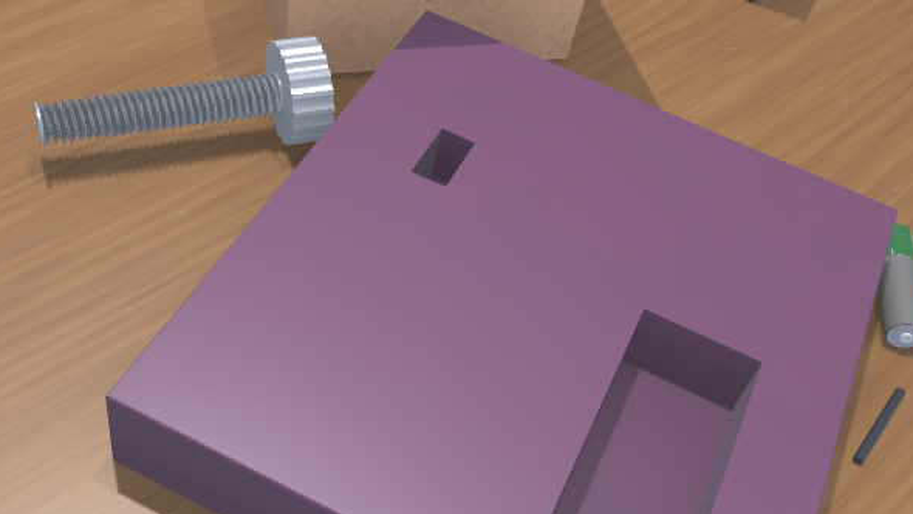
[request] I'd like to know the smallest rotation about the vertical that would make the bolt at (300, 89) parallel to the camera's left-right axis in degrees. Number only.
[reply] 21
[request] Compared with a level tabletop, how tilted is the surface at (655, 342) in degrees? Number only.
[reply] 90
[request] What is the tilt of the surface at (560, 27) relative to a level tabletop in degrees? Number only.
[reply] 90
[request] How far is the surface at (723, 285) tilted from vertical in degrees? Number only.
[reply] 90
